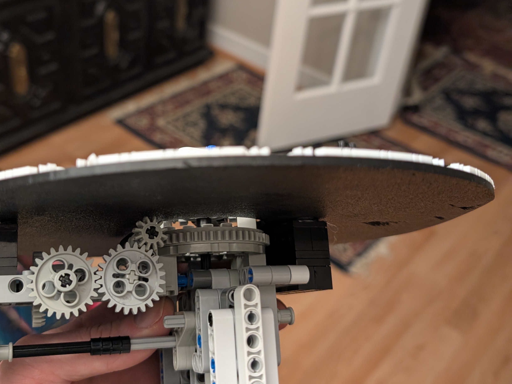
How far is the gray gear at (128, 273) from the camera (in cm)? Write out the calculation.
Edges: (127, 242), (127, 314)
True size ≈ 2.6 cm
Apparent size = 314 - 242 = 72 px
Focal length ≈ 590 px
Distance from the camera = focal length · true size / apparent size = 590 · 2.6 / 72 = 21.3 cm
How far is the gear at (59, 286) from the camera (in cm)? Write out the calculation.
Edges: (68, 246), (68, 318)
True size ≈ 2.6 cm
Apparent size = 318 - 246 = 72 px
Distance from the camera = focal length · true size / apparent size = 590 · 2.6 / 72 = 21.3 cm
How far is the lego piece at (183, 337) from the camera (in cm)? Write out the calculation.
Edges: (180, 313), (188, 370)
True size ≈ 2.3 cm
Apparent size = √((188 - 180)² + (370 - 313)²) = 58 px
Distance from the camera = focal length · true size / apparent size = 590 · 2.3 / 58 = 23.4 cm
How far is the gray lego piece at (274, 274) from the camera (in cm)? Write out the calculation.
Edges: (239, 275), (309, 275)
True size ≈ 2.9 cm
Apparent size = 309 - 239 = 70 px
Distance from the camera = focal length · true size / apparent size = 590 · 2.9 / 70 = 24.4 cm
